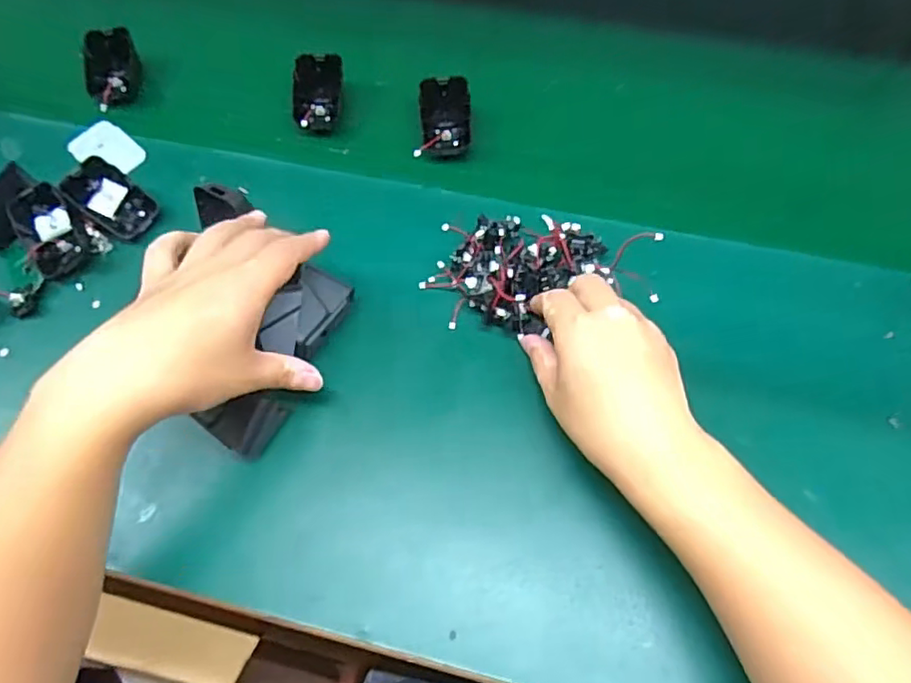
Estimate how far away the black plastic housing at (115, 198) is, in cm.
51.2
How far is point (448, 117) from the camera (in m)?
0.529
